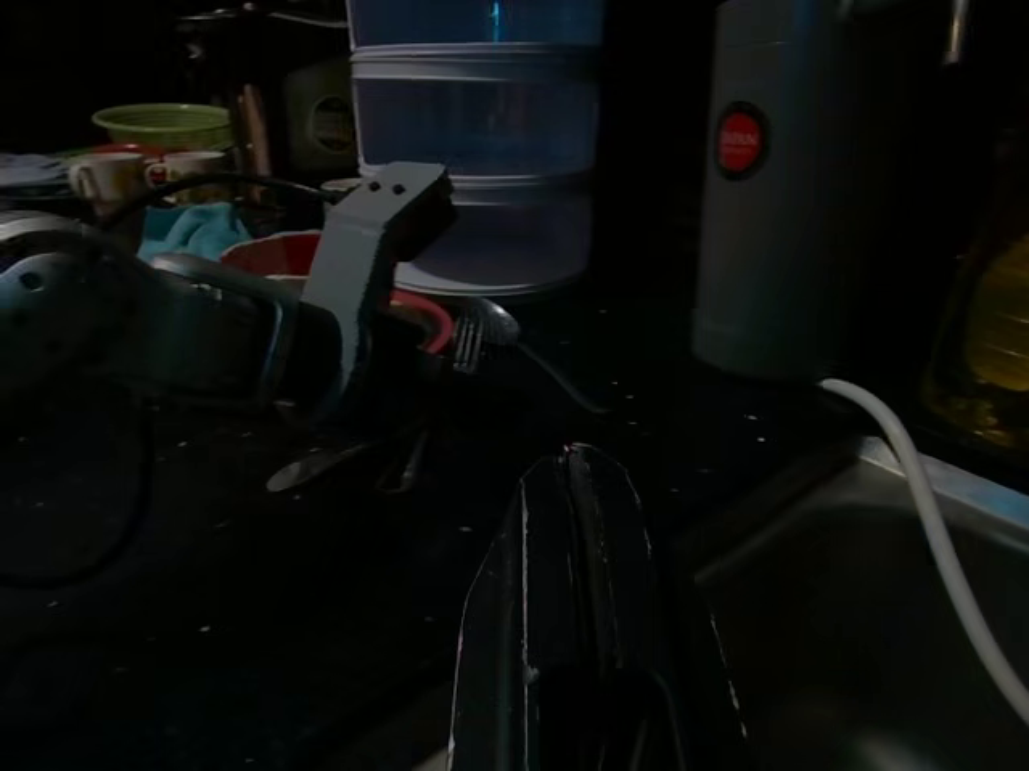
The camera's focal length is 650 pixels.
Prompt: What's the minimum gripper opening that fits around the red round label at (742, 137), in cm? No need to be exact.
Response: 3 centimetres.

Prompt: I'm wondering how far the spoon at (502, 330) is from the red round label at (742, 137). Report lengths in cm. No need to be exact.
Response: 22 centimetres.

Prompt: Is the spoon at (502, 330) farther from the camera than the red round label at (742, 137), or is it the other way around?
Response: The spoon.

